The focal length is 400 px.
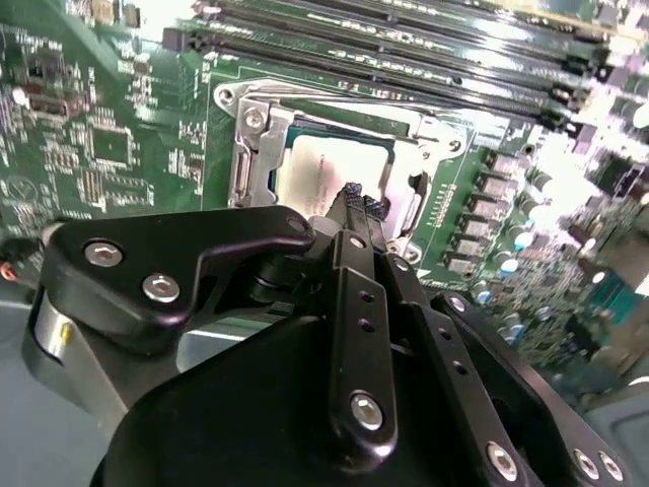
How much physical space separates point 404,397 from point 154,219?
0.063 m

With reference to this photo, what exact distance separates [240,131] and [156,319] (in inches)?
4.28

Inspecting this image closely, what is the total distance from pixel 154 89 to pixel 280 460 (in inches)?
5.69

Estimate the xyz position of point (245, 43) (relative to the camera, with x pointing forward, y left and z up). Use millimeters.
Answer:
(143, 28, 71)

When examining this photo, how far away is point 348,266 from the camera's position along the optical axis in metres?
0.104

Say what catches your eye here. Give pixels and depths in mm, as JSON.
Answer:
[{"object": "cpu", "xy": [325, 167], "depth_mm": 162}]

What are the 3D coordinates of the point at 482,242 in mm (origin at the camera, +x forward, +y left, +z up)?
(191, -76, -1)

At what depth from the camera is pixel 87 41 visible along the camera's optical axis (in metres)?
0.145

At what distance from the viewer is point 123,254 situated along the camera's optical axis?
74mm

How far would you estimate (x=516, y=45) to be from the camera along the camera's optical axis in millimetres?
145

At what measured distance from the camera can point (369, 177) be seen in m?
0.164

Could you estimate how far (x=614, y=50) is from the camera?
5.28 inches

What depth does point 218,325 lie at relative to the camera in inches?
8.34

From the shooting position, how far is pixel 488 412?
0.074 m

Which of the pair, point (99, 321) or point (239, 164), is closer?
point (99, 321)

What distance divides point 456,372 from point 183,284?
56mm

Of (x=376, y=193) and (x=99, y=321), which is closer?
(x=99, y=321)

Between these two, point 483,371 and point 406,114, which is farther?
point 406,114
